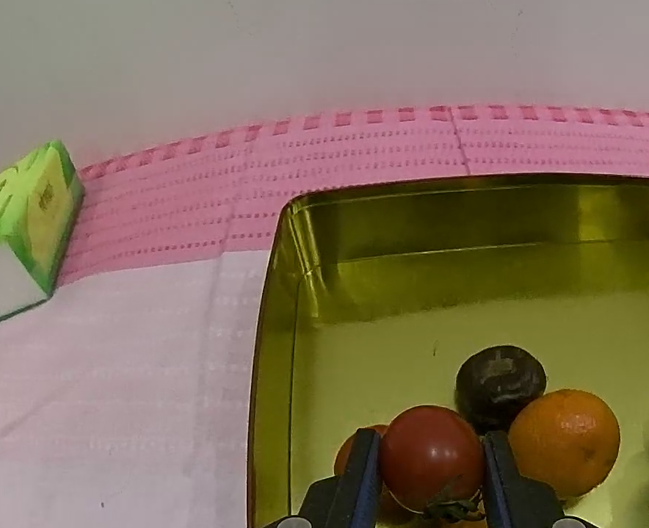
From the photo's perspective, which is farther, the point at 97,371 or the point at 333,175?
the point at 333,175

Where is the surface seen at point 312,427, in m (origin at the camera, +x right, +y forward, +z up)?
(-0.007, 0.181, -0.068)

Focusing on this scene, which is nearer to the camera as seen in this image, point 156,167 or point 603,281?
point 603,281

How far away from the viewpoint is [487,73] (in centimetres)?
32.9

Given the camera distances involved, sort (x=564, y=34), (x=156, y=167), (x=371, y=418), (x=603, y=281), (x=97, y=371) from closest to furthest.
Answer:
(x=371, y=418)
(x=603, y=281)
(x=97, y=371)
(x=564, y=34)
(x=156, y=167)

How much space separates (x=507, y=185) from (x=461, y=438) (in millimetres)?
145

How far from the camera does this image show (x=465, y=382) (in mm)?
163

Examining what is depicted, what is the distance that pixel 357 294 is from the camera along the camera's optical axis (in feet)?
0.75

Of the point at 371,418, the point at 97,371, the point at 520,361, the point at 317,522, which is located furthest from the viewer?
the point at 97,371

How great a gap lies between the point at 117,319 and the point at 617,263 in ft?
0.95

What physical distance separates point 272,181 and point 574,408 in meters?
0.25

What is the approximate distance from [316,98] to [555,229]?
227 mm

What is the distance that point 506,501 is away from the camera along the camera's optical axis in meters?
0.07

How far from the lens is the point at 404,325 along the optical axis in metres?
0.21

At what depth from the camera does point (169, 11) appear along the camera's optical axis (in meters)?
0.31

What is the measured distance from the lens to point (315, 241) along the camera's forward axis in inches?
8.95

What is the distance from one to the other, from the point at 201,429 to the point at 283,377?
0.160 ft

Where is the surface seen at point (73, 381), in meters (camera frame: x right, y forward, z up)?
(-0.148, 0.224, -0.060)

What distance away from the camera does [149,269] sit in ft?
0.90

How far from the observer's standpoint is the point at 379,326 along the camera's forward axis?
8.35 inches

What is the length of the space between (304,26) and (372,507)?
1.100ft

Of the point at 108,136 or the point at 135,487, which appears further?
the point at 108,136

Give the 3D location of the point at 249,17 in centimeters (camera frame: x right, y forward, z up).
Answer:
(-6.8, 31.7, 19.4)
